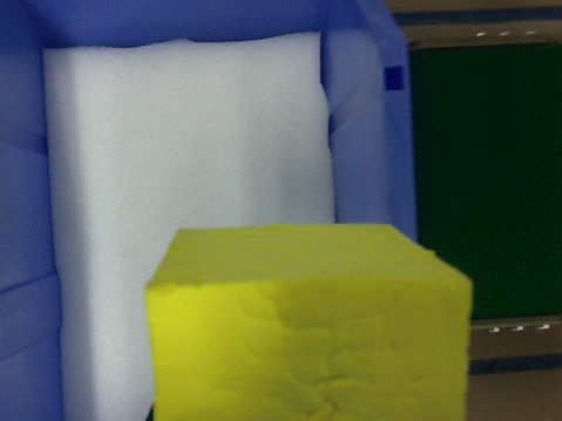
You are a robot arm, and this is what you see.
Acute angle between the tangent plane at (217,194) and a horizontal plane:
1 degree
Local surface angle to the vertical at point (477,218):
90 degrees
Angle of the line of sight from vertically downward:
5 degrees
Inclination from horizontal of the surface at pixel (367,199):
88 degrees
